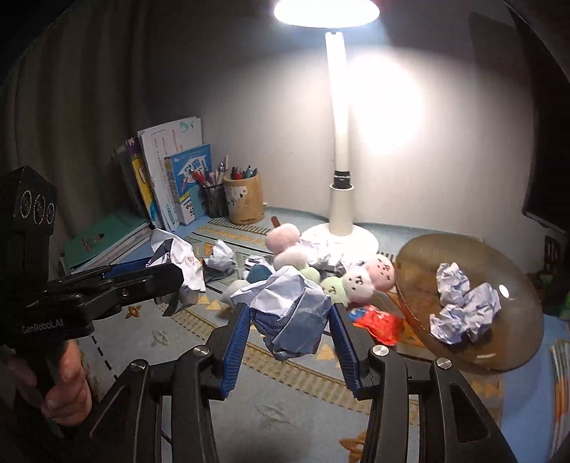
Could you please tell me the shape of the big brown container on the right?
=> Round, like a bowl
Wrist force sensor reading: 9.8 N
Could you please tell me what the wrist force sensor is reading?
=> 9.8 N
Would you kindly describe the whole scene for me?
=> A desk by a pale wall is lit by a bright white lamp, with books and pen holders at the back left. Soft toys and crumpled white paper lie in the middle, and a brown bowl on the right holds more crumpled paper. A black gripper is in the foreground, with a hand visible at the lower left.
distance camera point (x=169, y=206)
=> about 543mm
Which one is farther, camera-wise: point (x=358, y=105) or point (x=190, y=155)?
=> point (x=190, y=155)
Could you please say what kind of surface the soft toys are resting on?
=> They are resting on a table covered with a patterned greyish cloth.
